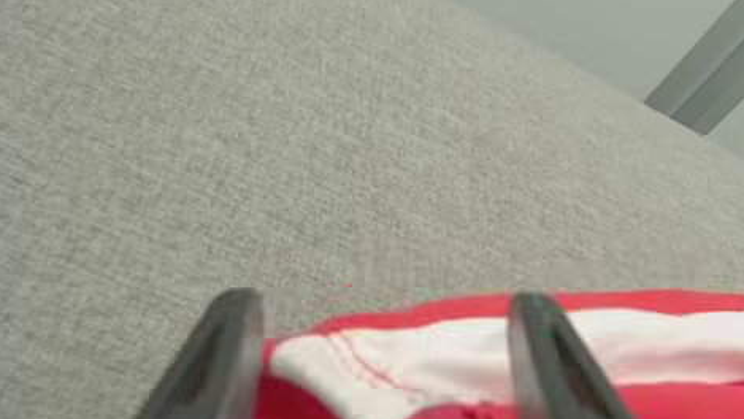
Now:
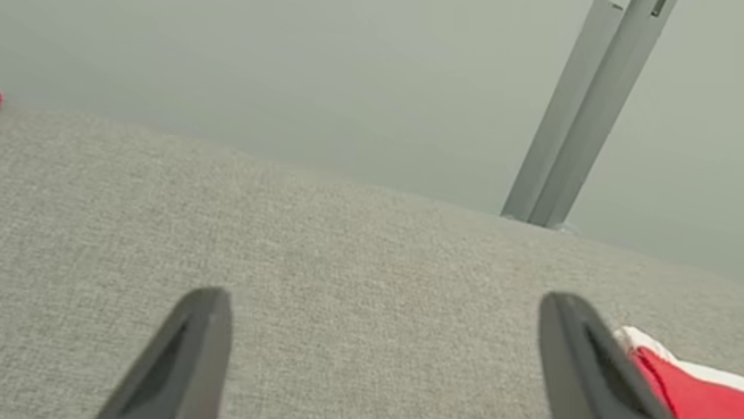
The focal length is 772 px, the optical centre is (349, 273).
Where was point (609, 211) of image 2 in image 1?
out of view
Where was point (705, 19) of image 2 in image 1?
out of view
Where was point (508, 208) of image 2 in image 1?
[646, 109]
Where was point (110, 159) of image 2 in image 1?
out of view
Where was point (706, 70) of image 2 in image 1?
out of view
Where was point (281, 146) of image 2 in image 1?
out of view
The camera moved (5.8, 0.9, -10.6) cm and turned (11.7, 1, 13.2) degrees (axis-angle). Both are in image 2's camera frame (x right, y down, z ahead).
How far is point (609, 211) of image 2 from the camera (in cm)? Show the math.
In image 1: out of view, so can't triangulate
Depth by eye ≈ 81.2 cm
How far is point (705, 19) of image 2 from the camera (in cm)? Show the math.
In image 1: out of view, so can't triangulate
Depth by eye ≈ 70.7 cm
